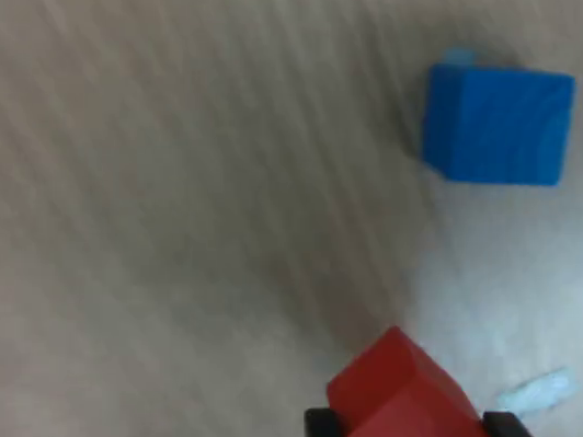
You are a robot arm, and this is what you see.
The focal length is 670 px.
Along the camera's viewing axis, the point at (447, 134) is 0.15 meters out.
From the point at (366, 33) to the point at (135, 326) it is 0.10 meters.
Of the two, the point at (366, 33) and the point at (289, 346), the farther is the point at (289, 346).
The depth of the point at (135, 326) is 0.19 meters.
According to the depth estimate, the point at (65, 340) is 0.19 meters from the camera.
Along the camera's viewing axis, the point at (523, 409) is 0.20 meters out.
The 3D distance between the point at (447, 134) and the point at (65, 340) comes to 0.12 meters.
